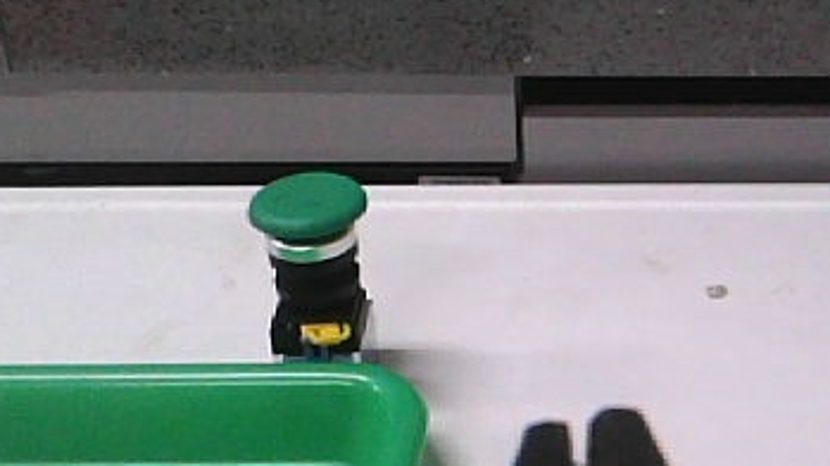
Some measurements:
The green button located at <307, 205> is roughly 36 mm across.
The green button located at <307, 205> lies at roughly 383 mm from the camera.
